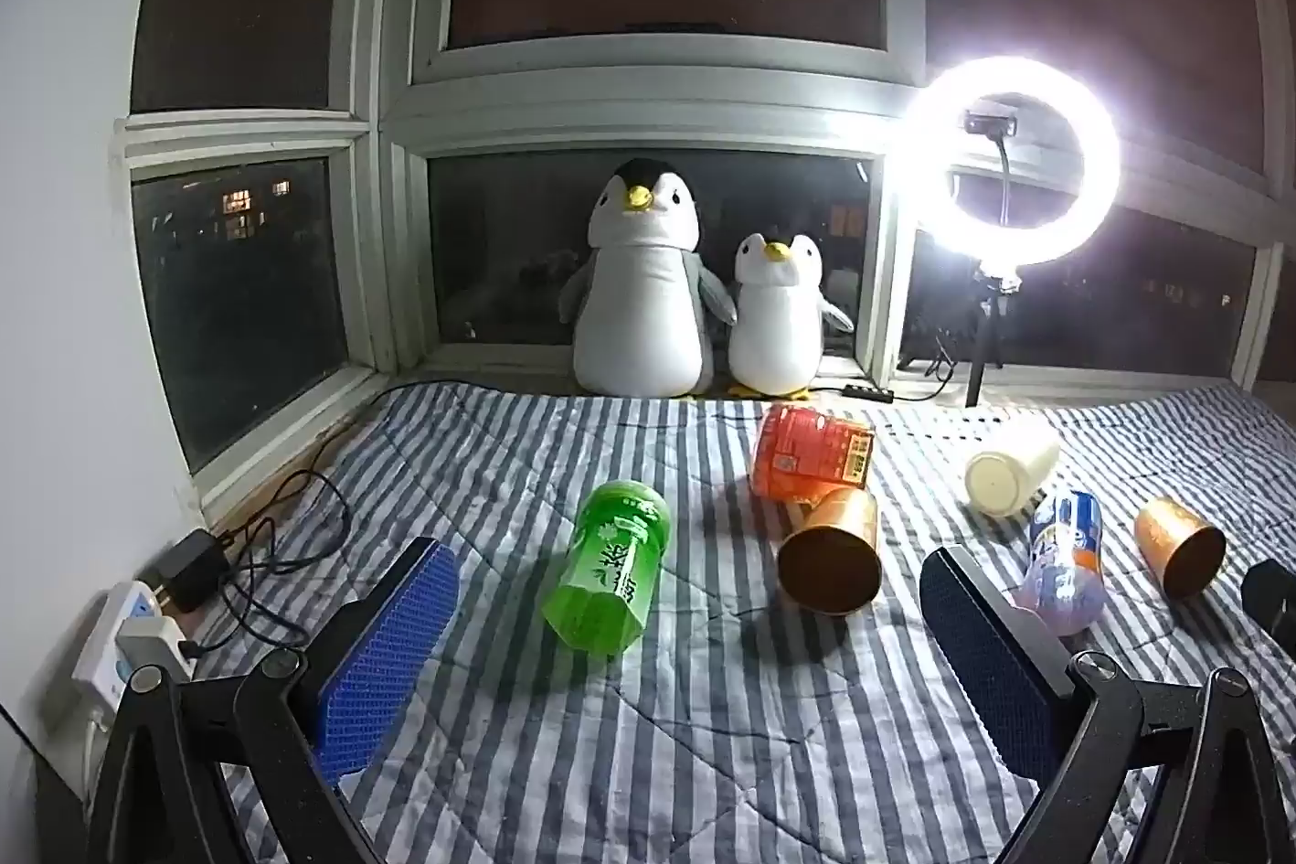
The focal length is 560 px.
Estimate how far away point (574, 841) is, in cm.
21.0
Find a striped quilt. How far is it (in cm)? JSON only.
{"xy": [687, 760], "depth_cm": 26.5}
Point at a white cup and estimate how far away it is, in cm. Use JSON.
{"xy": [1012, 467], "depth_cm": 45.9}
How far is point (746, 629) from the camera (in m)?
0.37
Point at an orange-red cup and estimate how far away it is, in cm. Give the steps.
Pixel: (811, 453)
Endpoints: (756, 445), (867, 473)
Span in the image = sqrt((867 - 756)^2 + (473 - 445)^2) = 114 px
Real span ≈ 10.0 cm
Depth = focal length * real span / span in the image = 560 * 10.0 / 114 = 49.1 cm
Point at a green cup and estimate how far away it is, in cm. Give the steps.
Pixel: (607, 559)
Endpoints: (569, 550), (656, 585)
Span in the image = sqrt((656 - 569)^2 + (585 - 550)^2) = 94 px
Real span ≈ 6.3 cm
Depth = focal length * real span / span in the image = 560 * 6.3 / 94 = 37.5 cm
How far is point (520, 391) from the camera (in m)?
0.74
